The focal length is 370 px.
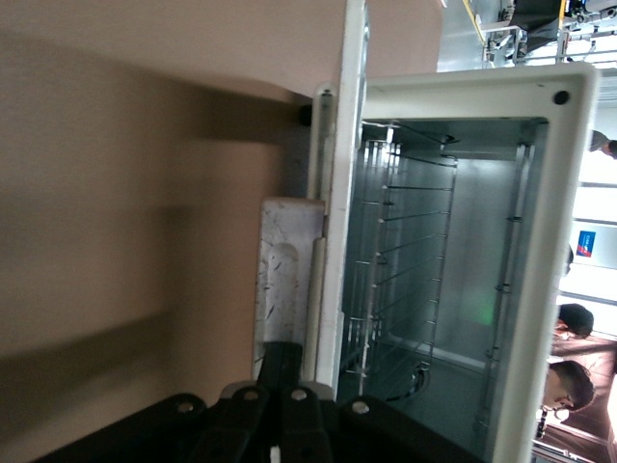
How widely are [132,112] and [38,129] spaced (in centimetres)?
4.7

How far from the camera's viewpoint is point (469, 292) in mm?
444

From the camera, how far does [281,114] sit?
304mm

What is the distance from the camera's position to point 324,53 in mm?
344

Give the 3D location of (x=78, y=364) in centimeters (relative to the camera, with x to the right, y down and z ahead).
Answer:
(-12.1, 6.8, 19.0)

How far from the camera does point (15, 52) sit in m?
0.152

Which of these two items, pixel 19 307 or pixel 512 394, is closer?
pixel 19 307

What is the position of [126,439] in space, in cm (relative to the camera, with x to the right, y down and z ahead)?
(-4.4, 4.9, 8.8)

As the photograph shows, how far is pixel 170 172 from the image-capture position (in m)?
0.222

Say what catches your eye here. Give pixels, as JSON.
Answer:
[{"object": "wire rack", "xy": [405, 260]}]

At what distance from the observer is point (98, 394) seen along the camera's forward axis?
0.202 m

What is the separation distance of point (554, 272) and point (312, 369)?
16.0cm

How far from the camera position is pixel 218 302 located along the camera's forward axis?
272 mm

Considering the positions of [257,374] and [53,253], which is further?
[53,253]

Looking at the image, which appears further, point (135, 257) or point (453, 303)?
point (453, 303)

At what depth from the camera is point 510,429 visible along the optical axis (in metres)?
0.232

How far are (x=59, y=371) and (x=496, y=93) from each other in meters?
0.284

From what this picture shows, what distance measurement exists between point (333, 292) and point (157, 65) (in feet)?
0.540
